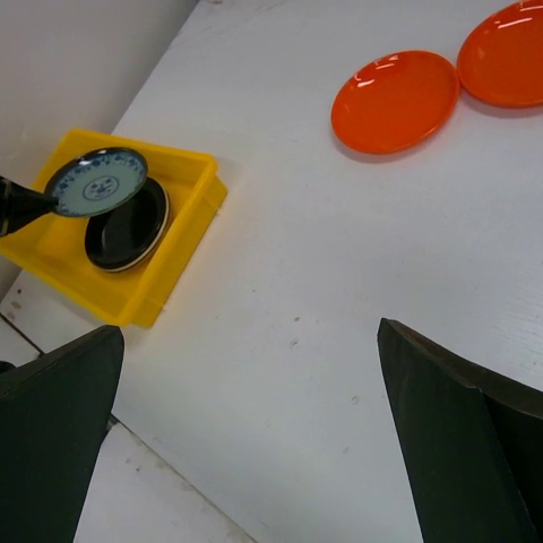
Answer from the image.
**Question:** In normalised coordinates running from -1 at the left edge to +1 at the right edge, is the orange plate located at (401, 96)'s horizontal coordinate negative or positive?
**Answer:** Positive

**Question:** If the camera pans left, does the yellow plastic bin located at (49, 248) leave the frame earlier or later than whatever is at the centre right now?
**Answer:** Later

